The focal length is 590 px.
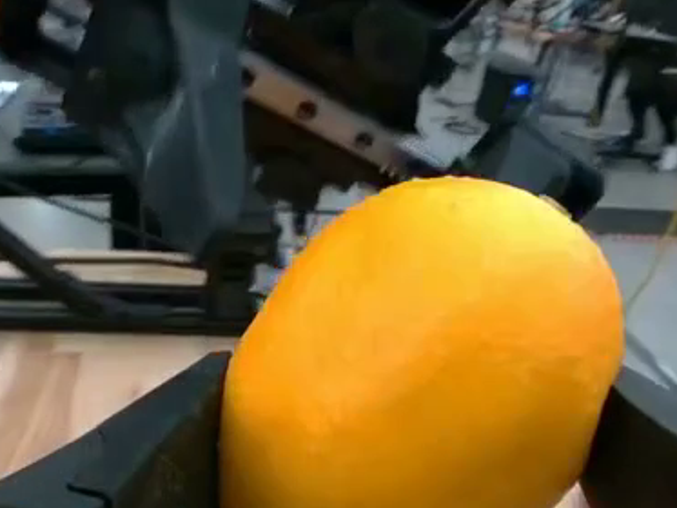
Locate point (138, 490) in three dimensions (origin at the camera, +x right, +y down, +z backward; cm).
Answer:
(-2.3, 2.7, -6.6)

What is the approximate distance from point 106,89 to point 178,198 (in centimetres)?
5.1

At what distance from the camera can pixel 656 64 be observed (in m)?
4.324

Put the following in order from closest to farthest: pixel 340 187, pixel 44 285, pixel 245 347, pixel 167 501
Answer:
pixel 167 501, pixel 245 347, pixel 340 187, pixel 44 285

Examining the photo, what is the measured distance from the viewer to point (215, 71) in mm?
123

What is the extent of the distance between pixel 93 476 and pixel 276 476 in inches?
1.13

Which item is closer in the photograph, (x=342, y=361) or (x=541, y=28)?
(x=342, y=361)

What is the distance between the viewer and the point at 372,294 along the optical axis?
3.35 inches

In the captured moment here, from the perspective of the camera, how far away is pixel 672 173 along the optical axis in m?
4.571

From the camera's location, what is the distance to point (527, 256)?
0.082 meters

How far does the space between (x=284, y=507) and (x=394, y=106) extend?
0.130 m

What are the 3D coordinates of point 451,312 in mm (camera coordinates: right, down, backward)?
(15, 8, -79)

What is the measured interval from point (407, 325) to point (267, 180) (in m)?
0.131

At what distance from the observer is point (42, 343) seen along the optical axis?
57.2cm

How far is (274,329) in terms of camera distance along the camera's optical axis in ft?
0.304

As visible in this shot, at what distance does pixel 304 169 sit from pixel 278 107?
0.092 feet

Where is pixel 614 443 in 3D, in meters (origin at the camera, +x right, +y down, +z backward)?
(0.041, 0.028, -0.087)

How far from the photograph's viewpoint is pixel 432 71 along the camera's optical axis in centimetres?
18.2

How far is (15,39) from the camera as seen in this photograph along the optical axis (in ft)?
0.503

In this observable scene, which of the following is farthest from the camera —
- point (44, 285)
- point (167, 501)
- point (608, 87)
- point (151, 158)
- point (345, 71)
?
point (608, 87)

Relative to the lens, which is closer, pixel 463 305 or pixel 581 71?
pixel 463 305

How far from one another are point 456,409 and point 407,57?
12.4 centimetres

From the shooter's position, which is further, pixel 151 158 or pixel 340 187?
pixel 340 187
